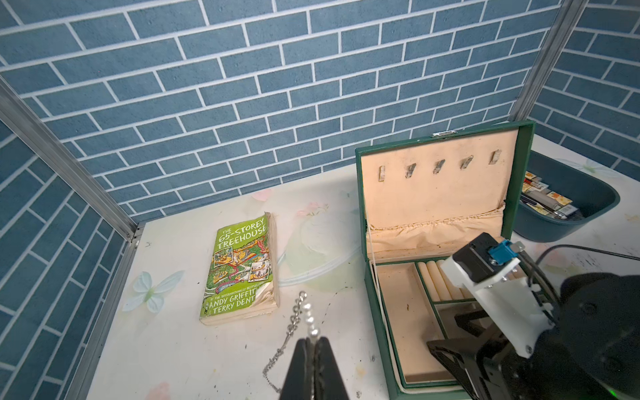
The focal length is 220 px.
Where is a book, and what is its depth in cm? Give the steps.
Location: (239, 270)
Endpoints: (234, 224), (239, 318)
Apparent size = √((239 − 234)² + (318 − 224)²) = 94 px
True size ≈ 19.3 cm
Distance = focal length × true size / apparent size = 220 × 19.3 / 94 = 45.2 cm
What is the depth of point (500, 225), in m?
0.355
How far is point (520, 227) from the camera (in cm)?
39.9
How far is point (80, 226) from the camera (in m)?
0.491
